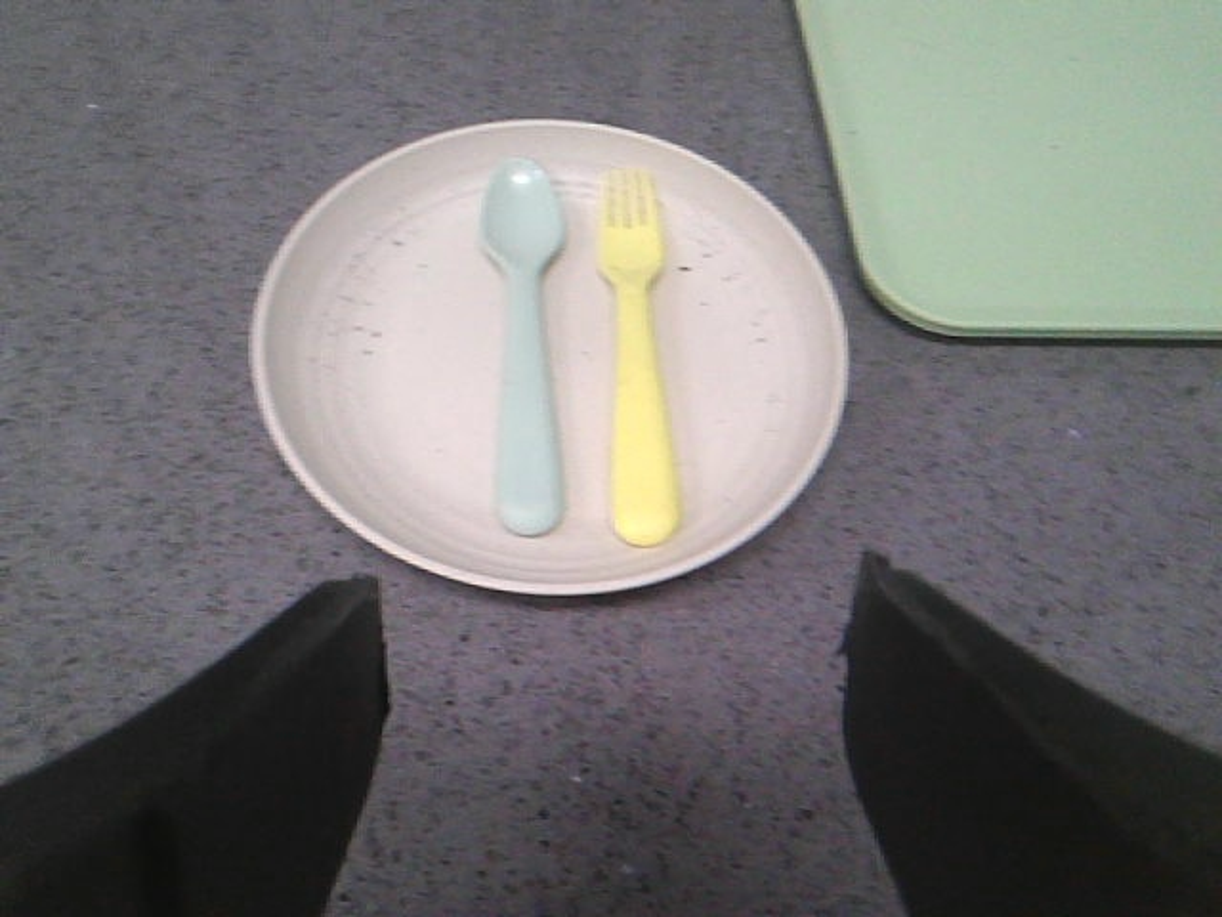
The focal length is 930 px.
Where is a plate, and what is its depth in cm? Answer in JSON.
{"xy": [379, 310], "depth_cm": 34.9}
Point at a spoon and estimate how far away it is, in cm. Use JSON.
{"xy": [524, 220], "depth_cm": 36.3}
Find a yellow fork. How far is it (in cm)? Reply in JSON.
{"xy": [631, 228], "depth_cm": 36.9}
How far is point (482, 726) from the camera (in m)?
0.273
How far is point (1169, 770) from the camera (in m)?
0.071
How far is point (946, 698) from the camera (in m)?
0.090
